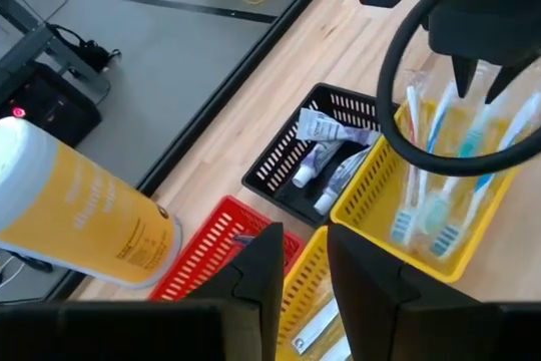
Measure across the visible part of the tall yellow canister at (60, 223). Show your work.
Real span: about 10.7 cm
Edge pixels: (49, 262), (81, 154)
Span in the image = sqrt((81 - 49)^2 + (262 - 154)^2) = 113 px
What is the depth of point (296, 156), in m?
0.399
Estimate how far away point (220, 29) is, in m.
2.268
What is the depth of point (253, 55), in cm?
53.2
